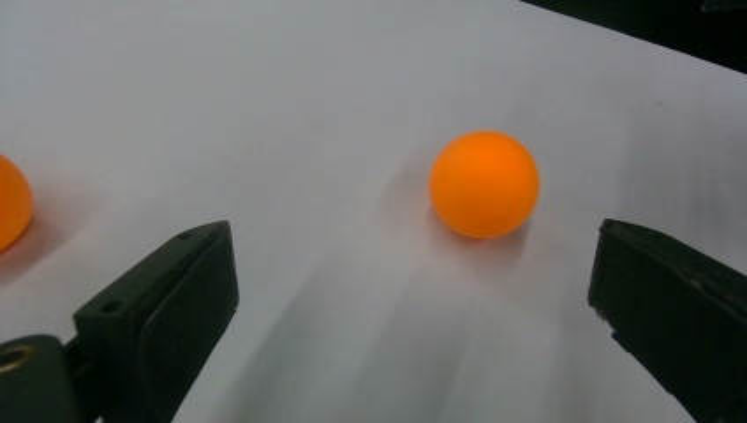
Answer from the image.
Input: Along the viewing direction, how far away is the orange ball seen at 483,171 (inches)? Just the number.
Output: 5.1
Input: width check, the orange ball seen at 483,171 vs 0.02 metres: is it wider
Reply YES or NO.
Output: YES
